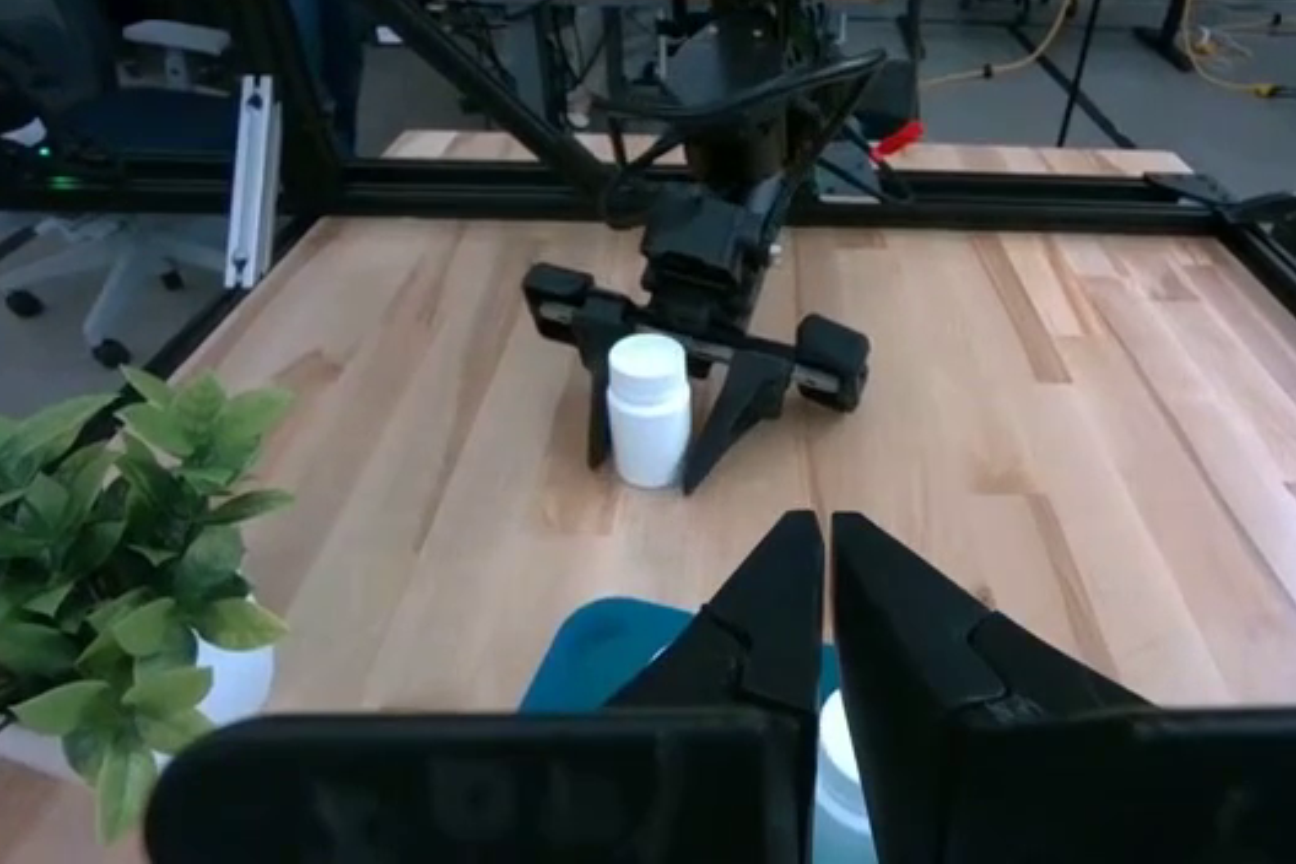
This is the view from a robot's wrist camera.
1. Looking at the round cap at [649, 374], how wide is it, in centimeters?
3.5 centimeters.
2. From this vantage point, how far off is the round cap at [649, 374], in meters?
0.370 meters.
